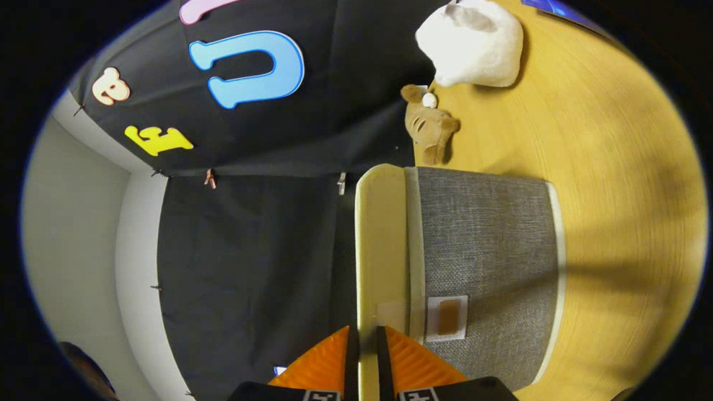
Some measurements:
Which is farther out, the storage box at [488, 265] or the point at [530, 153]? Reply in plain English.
The point at [530, 153] is the more distant one.
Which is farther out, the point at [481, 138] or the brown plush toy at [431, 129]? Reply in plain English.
The brown plush toy at [431, 129] is the more distant one.
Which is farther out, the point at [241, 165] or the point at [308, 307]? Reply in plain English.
The point at [241, 165] is the more distant one.
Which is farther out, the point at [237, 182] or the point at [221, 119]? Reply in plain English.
The point at [237, 182] is the more distant one.
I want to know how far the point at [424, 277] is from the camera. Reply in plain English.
Approximately 150 millimeters.
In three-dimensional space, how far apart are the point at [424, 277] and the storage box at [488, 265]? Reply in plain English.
My estimate is 57 millimeters.
